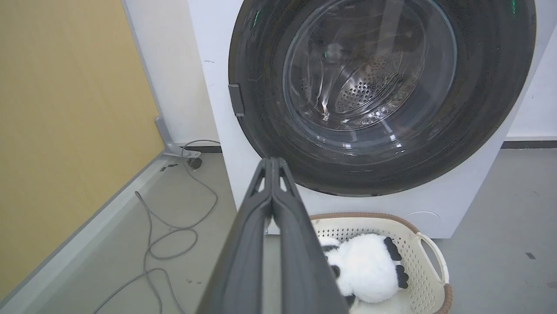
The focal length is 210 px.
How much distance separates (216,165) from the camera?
42.54 inches

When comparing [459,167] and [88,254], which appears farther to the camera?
[88,254]

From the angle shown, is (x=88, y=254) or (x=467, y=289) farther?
(x=88, y=254)

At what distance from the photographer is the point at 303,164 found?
1.510ft

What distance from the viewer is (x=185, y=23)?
34.10 inches

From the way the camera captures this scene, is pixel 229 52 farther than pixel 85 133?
No

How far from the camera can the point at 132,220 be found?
0.813 meters

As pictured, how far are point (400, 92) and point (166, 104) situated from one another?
1.045 meters

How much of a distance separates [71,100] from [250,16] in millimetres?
707

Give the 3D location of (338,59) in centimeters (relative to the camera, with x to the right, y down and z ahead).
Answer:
(11.7, -17.5, 40.3)

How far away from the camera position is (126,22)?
85.9cm

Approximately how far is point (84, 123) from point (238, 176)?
604 mm

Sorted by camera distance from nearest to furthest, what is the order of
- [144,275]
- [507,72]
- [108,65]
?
[507,72] < [144,275] < [108,65]

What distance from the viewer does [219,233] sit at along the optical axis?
723mm

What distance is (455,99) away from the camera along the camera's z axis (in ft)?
1.198

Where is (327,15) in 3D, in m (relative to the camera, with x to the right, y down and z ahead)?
(0.084, -0.226, 0.348)

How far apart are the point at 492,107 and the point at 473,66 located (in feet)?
0.256

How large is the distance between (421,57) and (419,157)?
0.623 ft

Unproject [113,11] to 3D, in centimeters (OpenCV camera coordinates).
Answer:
(-63.8, -54.6, 79.2)

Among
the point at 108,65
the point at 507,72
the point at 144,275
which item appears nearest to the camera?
the point at 507,72

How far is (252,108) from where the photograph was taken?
0.406 metres

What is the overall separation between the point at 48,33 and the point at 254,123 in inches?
27.85

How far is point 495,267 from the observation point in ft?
1.723
